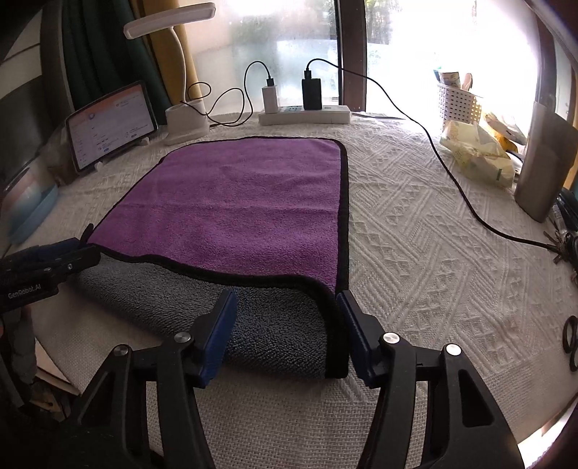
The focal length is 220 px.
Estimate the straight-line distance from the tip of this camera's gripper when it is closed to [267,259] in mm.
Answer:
37

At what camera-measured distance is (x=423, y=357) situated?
63 millimetres

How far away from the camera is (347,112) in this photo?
1.246ft

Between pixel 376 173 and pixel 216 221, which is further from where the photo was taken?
pixel 376 173

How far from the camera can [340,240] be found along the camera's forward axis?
16.5 centimetres

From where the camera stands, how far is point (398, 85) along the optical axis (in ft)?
1.510

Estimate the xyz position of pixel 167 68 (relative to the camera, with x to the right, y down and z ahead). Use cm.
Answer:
(-29.9, -42.4, 38.1)

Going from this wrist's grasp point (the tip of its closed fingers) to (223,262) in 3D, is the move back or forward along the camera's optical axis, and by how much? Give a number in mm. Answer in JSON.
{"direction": "forward", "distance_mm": 29}

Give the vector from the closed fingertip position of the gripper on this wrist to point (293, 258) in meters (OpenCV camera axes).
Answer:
(0.004, -0.022, 0.027)

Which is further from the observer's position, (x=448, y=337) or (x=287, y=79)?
(x=287, y=79)

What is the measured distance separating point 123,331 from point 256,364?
10.6cm

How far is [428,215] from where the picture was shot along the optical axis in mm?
182

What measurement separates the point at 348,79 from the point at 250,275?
0.570m

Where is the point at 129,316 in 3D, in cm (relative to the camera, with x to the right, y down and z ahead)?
(-10.9, 5.5, 11.9)

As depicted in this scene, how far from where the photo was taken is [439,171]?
0.240 meters

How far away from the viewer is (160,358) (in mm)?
60

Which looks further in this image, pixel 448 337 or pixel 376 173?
pixel 376 173

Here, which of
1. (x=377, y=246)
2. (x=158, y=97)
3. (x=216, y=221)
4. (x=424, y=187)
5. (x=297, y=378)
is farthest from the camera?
(x=158, y=97)

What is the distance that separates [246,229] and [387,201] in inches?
5.40

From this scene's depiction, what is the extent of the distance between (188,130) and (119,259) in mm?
372

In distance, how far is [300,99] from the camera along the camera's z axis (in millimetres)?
571

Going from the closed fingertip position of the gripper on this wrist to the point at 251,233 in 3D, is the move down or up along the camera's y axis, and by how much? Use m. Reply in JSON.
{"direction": "up", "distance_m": 0.039}

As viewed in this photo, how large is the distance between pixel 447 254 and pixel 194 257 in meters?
0.204

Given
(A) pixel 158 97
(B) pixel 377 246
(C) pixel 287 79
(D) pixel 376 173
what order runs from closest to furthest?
(B) pixel 377 246, (D) pixel 376 173, (A) pixel 158 97, (C) pixel 287 79

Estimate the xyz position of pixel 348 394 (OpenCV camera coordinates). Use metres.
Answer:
(0.032, 0.082, 0.092)

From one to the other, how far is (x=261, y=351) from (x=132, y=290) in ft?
0.340

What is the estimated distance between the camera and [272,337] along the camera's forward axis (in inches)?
4.15
